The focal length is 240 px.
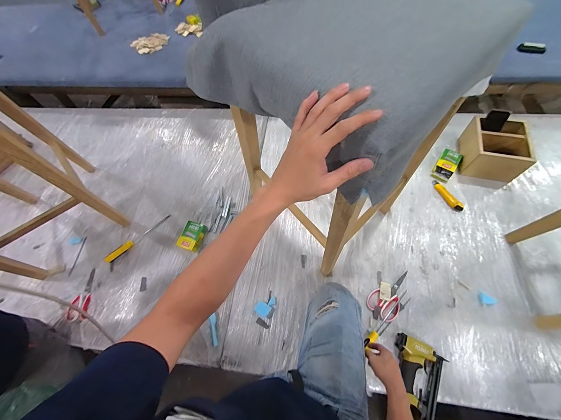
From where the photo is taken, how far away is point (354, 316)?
0.673m

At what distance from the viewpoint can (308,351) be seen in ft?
1.997

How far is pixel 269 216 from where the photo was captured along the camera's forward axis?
0.336 meters

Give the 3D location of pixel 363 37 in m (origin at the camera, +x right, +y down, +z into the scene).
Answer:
(0.117, -0.243, 0.341)

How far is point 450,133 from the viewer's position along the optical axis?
1158mm

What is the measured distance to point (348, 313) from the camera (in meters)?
0.669

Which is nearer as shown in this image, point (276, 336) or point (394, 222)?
point (276, 336)

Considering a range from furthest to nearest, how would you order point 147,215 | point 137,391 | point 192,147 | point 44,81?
point 44,81 > point 192,147 > point 147,215 > point 137,391

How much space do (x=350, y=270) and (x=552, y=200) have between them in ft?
2.811

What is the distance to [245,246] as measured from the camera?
337 millimetres

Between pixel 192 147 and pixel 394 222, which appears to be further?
pixel 192 147

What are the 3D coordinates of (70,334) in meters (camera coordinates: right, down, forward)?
(-0.758, 0.449, 0.875)

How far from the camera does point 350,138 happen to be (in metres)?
0.306

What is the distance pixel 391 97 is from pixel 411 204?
838 millimetres

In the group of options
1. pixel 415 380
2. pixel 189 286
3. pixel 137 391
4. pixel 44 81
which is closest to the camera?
pixel 137 391

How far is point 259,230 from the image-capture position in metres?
0.341

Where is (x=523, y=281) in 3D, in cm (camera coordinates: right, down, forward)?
(84.1, 24.9, 83.9)

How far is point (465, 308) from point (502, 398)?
0.242 metres

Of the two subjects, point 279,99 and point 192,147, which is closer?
point 279,99

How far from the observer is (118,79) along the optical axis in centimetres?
140.7

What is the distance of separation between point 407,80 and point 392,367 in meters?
0.601

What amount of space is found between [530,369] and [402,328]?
1.183 feet

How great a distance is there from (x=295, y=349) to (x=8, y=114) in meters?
1.283
